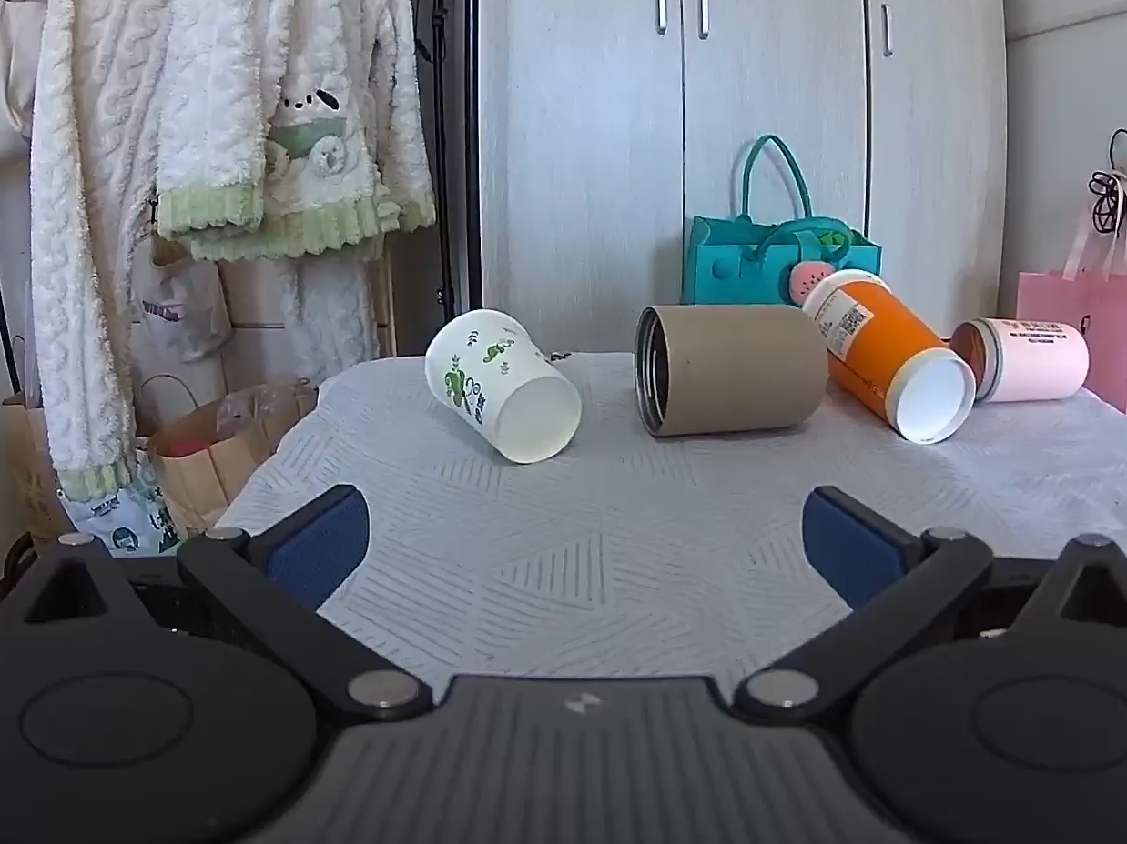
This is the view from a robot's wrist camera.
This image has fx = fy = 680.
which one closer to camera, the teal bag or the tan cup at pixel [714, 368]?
the tan cup

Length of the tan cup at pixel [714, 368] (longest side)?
approximately 11.7 cm

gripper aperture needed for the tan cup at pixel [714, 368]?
approximately 7.0 cm

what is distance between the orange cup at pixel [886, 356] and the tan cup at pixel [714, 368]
approximately 11.7 cm

